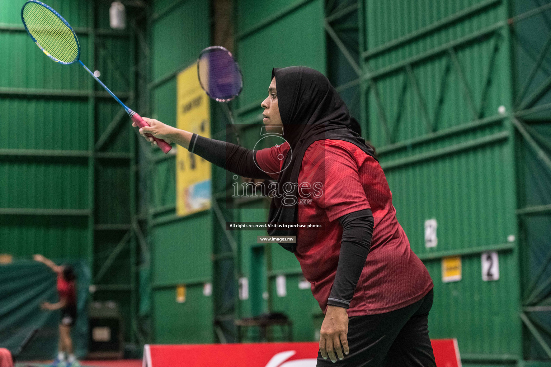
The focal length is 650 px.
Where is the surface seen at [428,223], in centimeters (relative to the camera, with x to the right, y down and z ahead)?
(236, 62, 1000)

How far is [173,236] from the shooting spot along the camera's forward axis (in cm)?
1767

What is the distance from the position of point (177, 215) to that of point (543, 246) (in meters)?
11.0

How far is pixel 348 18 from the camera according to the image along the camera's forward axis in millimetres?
12102

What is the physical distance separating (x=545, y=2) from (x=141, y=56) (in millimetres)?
14074

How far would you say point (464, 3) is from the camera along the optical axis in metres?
9.59

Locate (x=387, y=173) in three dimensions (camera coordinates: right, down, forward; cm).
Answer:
(187, -16, 1079)

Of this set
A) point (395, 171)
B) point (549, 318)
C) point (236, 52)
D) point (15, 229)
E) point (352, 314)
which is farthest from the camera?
point (15, 229)

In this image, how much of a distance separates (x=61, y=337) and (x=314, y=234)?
12489 millimetres

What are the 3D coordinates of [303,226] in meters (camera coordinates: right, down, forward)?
(0.11, 0.16, 2.46)

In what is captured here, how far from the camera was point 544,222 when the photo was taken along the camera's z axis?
8430 millimetres

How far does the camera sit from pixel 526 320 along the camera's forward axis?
8.27 meters

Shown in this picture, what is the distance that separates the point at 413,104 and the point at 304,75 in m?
8.27

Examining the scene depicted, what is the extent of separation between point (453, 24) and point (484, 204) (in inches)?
110

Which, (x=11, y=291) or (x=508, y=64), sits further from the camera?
(x=11, y=291)

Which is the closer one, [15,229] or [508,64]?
[508,64]

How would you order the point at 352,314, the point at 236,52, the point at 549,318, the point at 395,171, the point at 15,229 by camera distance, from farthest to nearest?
the point at 15,229 > the point at 236,52 > the point at 395,171 > the point at 549,318 > the point at 352,314

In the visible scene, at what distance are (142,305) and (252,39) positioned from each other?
8.86 meters

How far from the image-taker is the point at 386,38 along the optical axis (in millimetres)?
11031

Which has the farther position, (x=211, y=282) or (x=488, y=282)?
(x=211, y=282)

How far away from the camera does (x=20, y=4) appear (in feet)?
59.4

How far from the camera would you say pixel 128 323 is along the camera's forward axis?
1931 cm

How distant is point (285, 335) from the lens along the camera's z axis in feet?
41.3
